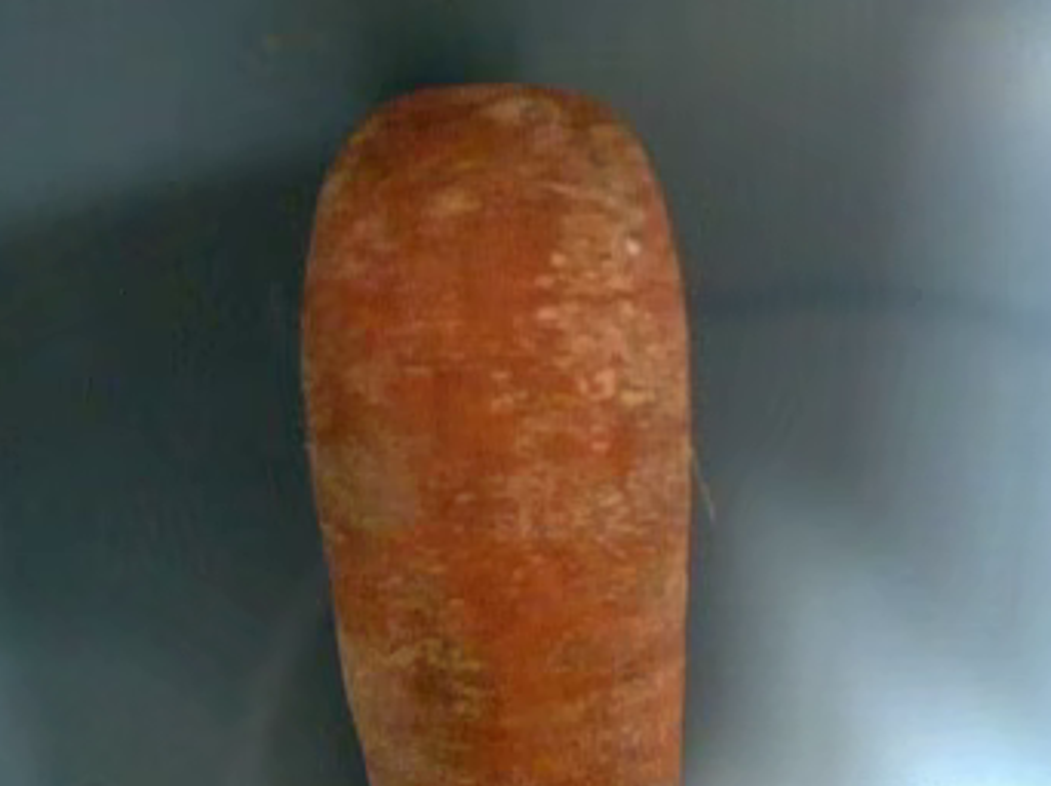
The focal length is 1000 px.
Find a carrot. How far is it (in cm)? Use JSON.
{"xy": [496, 348], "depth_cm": 6.5}
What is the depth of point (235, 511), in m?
0.089
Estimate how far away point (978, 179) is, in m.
0.089
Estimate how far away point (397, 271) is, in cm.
6.6
